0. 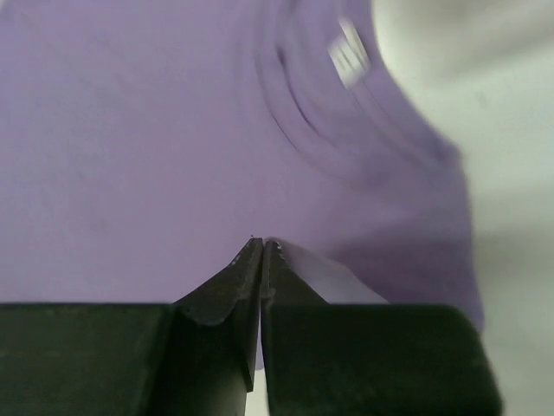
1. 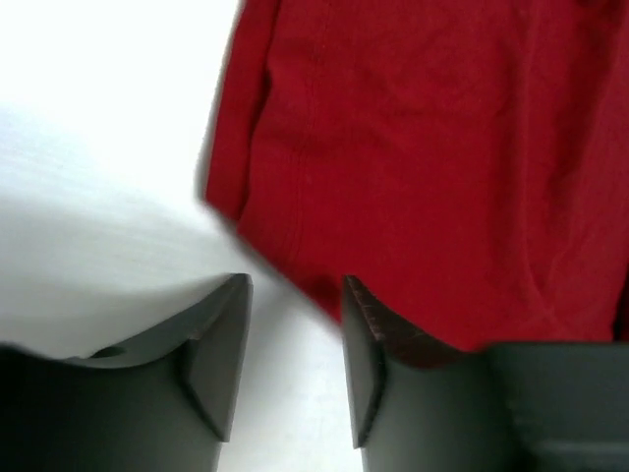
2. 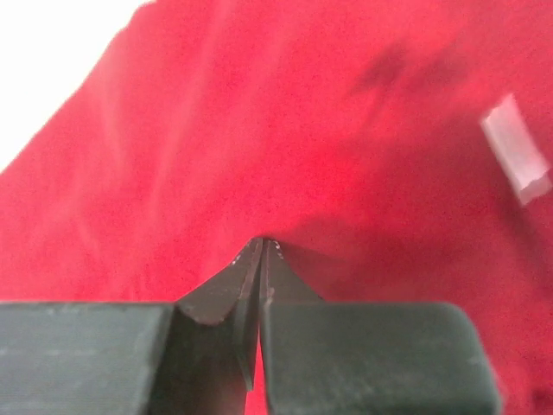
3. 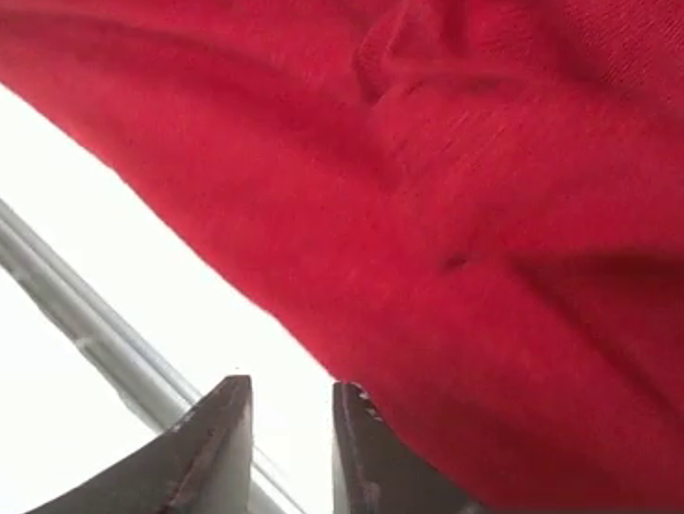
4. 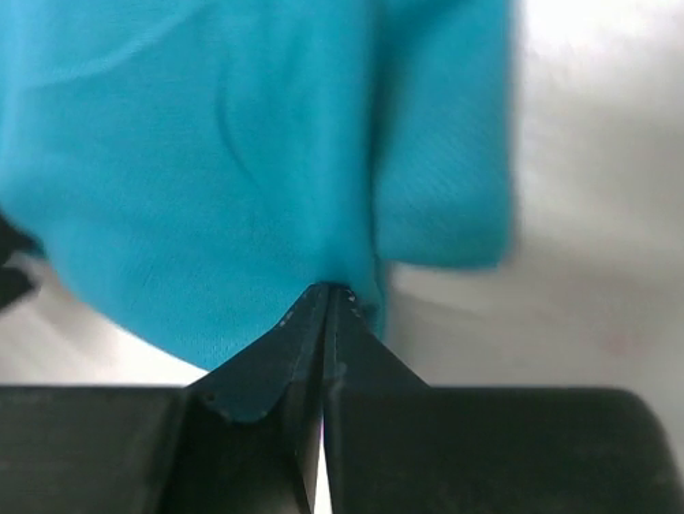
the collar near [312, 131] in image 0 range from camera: 251 mm
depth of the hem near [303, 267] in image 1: 156 mm
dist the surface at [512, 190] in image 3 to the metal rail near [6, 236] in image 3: 249 mm
